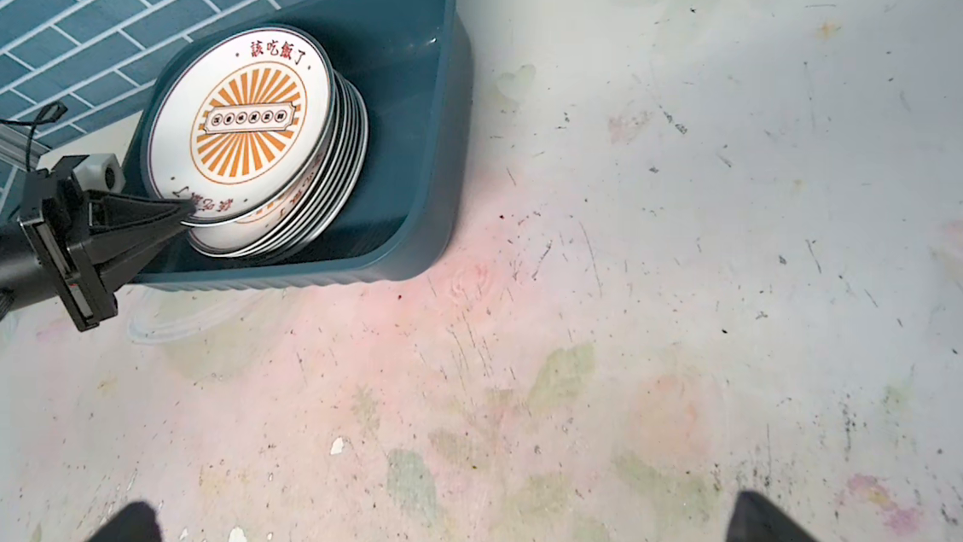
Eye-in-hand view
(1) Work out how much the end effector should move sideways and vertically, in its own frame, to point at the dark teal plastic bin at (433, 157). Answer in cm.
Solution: Move 0.5 cm right and 6.2 cm down.
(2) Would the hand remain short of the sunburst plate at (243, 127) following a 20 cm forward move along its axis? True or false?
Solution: true
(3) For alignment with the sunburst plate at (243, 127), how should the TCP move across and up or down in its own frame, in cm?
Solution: It's 15.8 cm left and 8.7 cm down in the gripper's frame.
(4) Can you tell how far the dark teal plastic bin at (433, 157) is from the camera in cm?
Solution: I'd say 37.9 cm.
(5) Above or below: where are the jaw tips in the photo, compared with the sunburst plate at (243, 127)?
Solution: In the photo, the jaw tips are below the sunburst plate at (243, 127).
